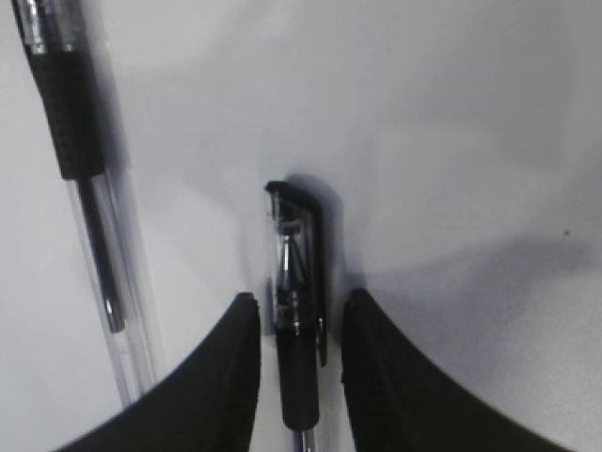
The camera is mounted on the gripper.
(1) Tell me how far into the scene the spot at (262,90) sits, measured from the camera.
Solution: It's 10.8cm away.
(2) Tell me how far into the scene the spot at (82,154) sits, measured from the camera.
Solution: It's 11.5cm away.
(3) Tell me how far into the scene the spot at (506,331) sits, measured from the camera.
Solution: It's 11.5cm away.
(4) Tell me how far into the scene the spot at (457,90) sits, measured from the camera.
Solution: It's 10.0cm away.
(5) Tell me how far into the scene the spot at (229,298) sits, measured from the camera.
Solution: It's 12.9cm away.
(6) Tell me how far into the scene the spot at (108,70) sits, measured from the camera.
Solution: It's 11.5cm away.
